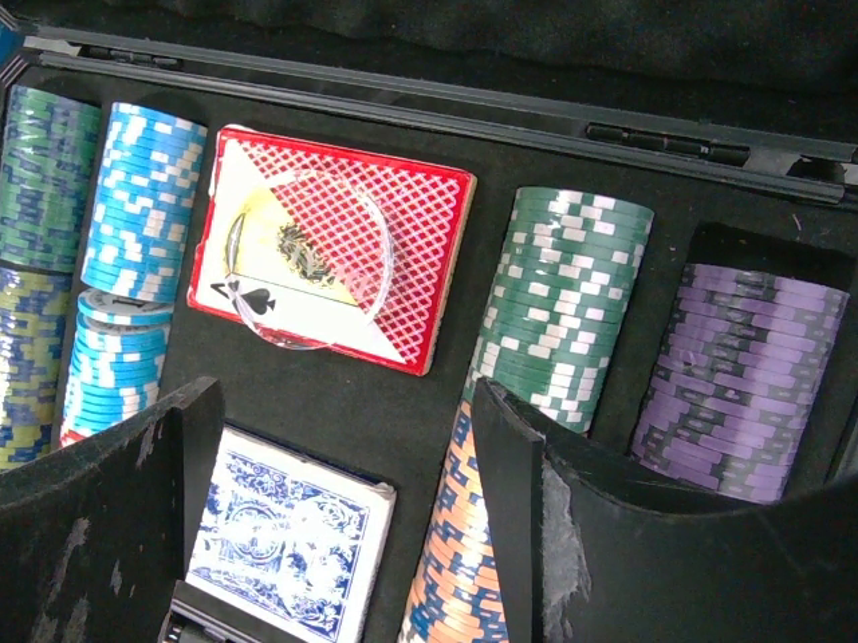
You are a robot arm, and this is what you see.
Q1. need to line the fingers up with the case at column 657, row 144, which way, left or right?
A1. right

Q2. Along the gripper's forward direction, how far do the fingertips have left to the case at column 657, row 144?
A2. 62 mm

